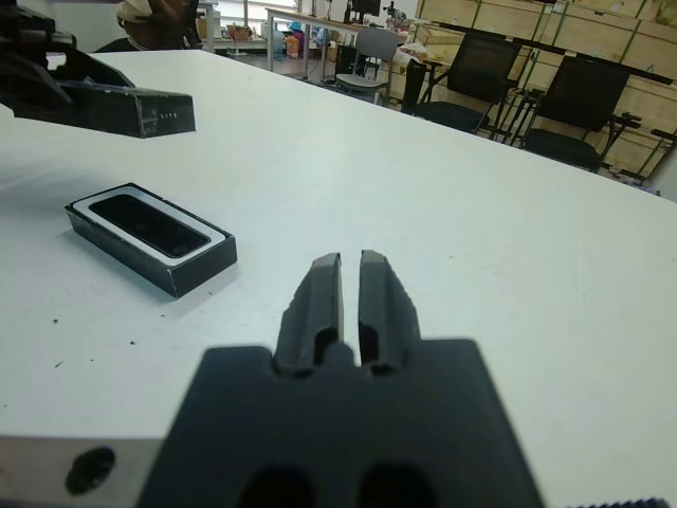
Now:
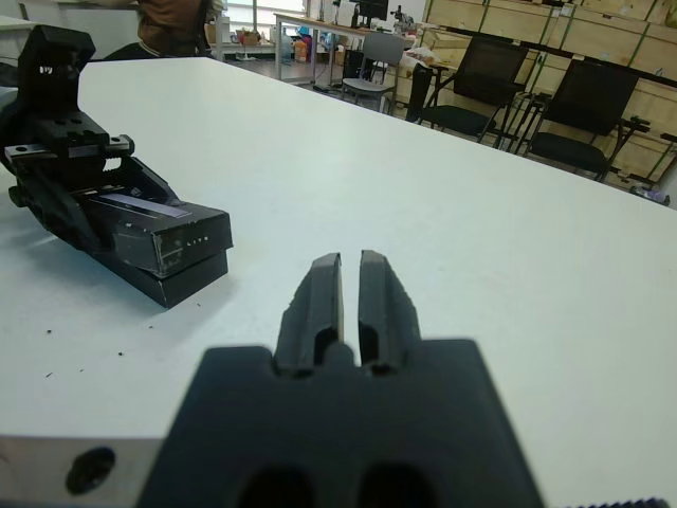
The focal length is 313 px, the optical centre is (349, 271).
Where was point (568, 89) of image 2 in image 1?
[561, 85]
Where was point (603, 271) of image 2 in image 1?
[606, 260]
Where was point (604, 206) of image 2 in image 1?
[602, 198]
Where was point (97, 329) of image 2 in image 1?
[106, 318]
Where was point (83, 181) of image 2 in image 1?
moved
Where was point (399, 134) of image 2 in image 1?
[396, 128]
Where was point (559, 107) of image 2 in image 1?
[551, 103]
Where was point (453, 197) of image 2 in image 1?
[455, 188]
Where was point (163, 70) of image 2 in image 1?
[157, 63]
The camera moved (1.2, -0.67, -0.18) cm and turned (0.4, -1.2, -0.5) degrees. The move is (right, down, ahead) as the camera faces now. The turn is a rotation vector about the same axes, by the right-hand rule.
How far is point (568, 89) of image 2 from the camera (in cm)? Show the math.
In image 1: (561, 85)
Lens distortion: small
Corrected for the turn = (561, 85) rotated by (-0.4, 1.2, 0.5) degrees = (571, 87)
Disparity in x = 571 - 568 = 3 px, too small to triangulate
Estimated depth ~ 208.2 cm
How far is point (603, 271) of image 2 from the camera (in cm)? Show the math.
In image 1: (606, 260)
Lens distortion: small
Corrected for the turn = (606, 260) rotated by (-0.4, 1.2, 0.5) degrees = (617, 264)
Disparity in x = 617 - 603 = 14 px
Pixels from centre = 617 - 349 = 268 px
Depth = (focal length * move right - pixels from centre * move ahead) / disparity = (313 * 1.2 - 268 * (-0.18)) / 14 = (375.6 - (-48.24)) / 14 = 423.84 / 14 = 30.3 cm
